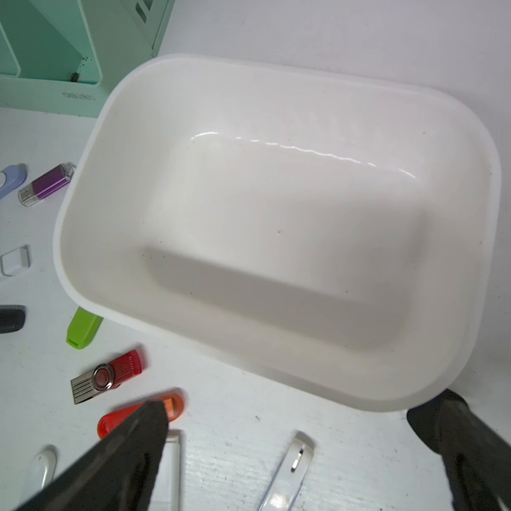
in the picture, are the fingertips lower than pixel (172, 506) No
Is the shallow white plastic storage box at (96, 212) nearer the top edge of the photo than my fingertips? Yes
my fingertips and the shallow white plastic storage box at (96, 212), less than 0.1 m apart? No
